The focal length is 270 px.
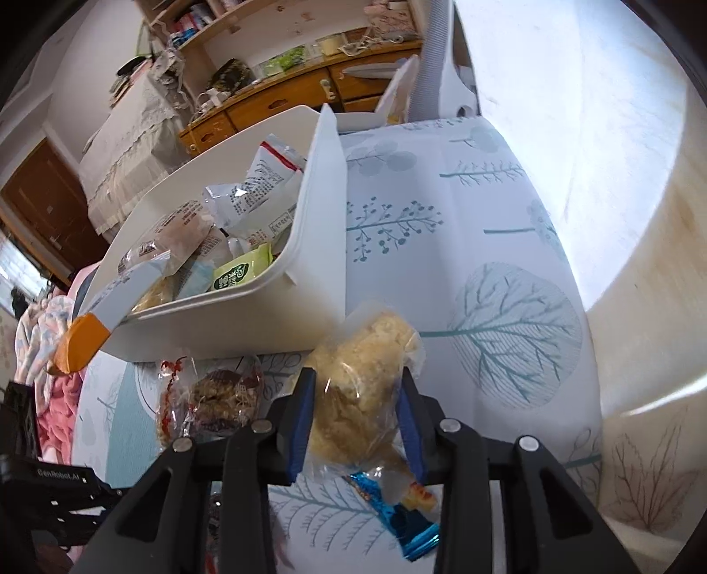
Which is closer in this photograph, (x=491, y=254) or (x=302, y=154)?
(x=491, y=254)

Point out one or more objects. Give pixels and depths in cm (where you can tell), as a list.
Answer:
- nut packet (217, 397): 14.4 cm
- blue wrapper (397, 516): 10.7 cm
- orange-tipped packet (84, 335)
- white bin (247, 318): 12.3 cm

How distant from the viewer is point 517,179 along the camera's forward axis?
0.20m

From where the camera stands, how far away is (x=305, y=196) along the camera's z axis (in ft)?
0.39

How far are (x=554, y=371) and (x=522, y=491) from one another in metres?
0.10

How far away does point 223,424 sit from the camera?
0.14 m

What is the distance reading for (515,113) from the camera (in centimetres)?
19.1

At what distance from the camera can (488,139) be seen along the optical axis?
0.24 metres

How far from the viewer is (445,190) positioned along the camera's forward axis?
0.22m

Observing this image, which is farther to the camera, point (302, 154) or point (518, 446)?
point (302, 154)

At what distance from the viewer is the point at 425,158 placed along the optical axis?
25.1cm

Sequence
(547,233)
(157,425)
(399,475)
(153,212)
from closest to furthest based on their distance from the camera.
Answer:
1. (399,475)
2. (157,425)
3. (547,233)
4. (153,212)

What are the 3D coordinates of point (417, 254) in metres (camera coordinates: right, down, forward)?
(0.046, -0.036, 0.191)

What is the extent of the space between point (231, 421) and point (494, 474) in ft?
0.46

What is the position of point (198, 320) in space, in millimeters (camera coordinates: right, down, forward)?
(-81, 8, 124)

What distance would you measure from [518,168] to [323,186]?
197 mm

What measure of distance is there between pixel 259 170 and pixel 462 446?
0.22 m

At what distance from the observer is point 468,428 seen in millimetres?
71
